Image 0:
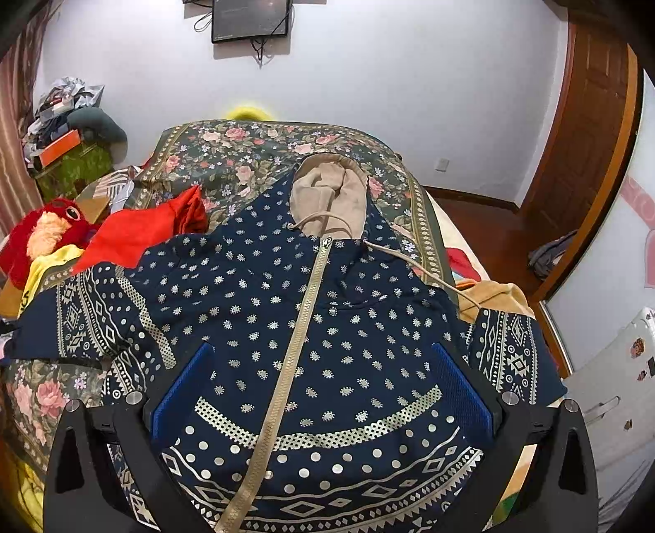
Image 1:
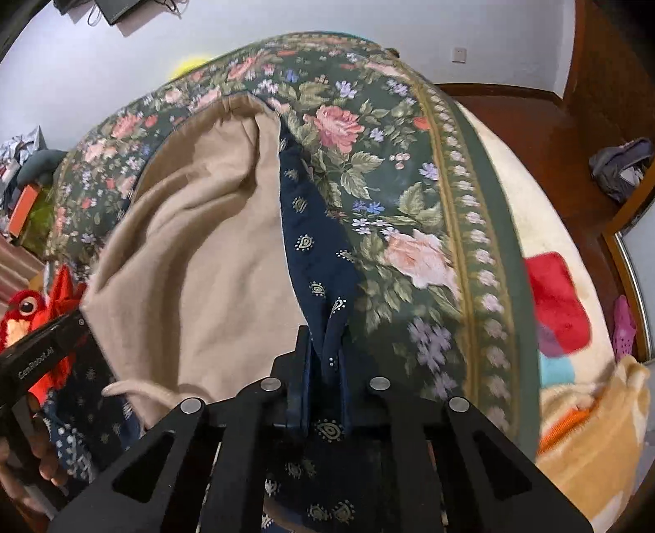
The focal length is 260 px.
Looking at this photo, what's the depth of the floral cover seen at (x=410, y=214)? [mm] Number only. 202
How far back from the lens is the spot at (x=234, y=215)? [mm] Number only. 164
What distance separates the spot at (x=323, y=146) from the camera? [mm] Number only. 220
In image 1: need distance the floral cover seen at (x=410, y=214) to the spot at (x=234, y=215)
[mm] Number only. 138
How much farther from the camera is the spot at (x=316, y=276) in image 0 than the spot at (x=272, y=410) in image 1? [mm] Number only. 246
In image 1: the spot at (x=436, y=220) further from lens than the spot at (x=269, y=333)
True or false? True.
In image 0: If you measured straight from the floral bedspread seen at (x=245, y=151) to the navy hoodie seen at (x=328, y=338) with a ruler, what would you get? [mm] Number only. 532
